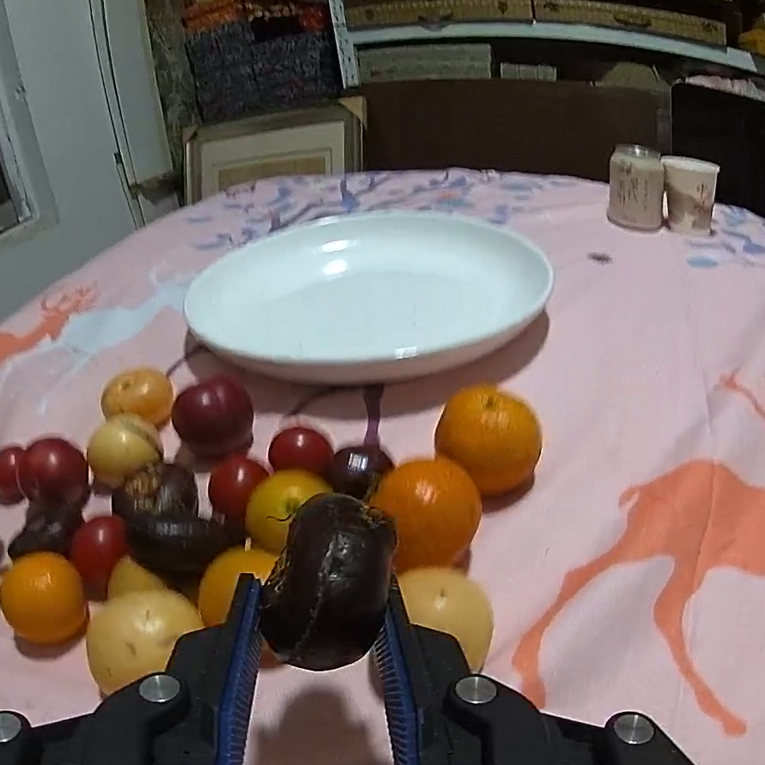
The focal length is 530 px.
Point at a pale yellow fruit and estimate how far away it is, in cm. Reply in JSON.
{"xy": [446, 601], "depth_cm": 14.8}
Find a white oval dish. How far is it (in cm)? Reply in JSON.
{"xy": [366, 295], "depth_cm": 38.0}
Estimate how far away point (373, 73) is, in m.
1.259
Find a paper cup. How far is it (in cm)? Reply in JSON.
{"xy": [690, 179], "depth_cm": 40.6}
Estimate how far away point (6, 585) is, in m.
0.177
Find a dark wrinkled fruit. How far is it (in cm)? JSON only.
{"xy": [327, 585], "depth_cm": 9.5}
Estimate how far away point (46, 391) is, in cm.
35.2
